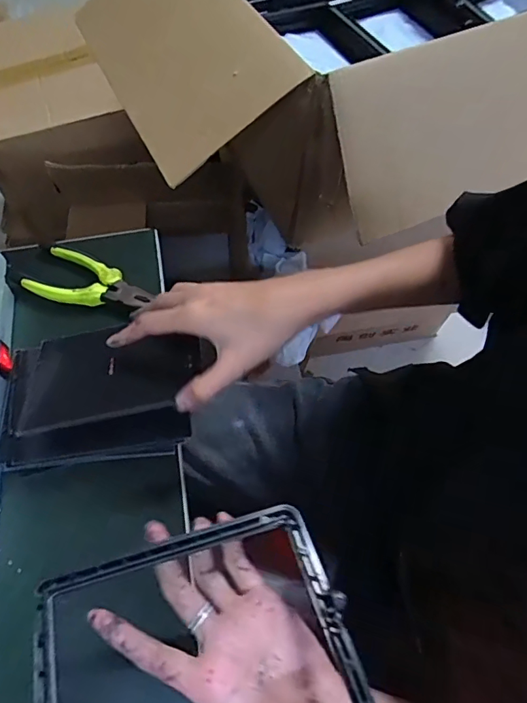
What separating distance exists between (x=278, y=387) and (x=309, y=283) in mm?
256

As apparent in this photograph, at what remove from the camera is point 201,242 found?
1047 mm

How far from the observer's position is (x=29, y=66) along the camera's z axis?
899 millimetres

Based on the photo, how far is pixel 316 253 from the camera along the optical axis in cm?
71.6

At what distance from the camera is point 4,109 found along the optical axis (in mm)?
889

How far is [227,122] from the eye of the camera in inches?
18.72

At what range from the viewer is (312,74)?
0.449 m

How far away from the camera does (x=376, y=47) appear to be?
1.741 feet

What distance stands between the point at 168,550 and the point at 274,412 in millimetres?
273

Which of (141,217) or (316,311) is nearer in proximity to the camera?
(316,311)

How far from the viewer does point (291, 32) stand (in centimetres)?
57.3

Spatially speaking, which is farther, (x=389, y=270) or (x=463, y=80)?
(x=463, y=80)

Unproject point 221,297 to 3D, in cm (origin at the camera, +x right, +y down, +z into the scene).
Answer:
(-3.3, -4.4, 36.2)

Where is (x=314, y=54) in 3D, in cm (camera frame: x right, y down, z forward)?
(6.2, -37.2, 56.0)

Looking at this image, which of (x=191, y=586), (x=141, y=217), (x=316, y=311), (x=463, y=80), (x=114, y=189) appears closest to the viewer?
(x=191, y=586)

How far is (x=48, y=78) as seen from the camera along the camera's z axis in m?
0.917

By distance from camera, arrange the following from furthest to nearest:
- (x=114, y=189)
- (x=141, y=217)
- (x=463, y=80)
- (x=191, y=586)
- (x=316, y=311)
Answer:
(x=141, y=217)
(x=114, y=189)
(x=463, y=80)
(x=316, y=311)
(x=191, y=586)

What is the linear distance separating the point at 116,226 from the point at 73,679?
0.808 m

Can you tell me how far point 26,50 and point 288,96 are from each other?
0.822 metres

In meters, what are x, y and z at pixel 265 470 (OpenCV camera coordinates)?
(-0.002, 0.128, 0.556)

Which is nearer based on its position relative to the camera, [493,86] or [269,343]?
[269,343]

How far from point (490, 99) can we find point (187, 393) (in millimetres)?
490
